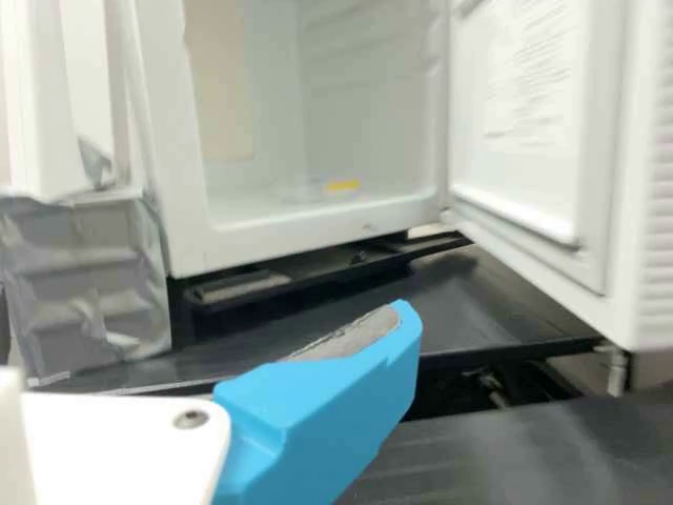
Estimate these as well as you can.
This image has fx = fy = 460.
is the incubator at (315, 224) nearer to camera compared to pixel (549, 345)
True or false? false
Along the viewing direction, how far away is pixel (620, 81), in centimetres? Approximately 20.8 centimetres.
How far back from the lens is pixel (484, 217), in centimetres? I'd say 40.4 centimetres.
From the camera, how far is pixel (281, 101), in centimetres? Pixel (281, 101) sits about 69.3 centimetres away.
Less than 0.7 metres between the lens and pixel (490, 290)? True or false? true
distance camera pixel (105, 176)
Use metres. Depth: 0.361 metres.
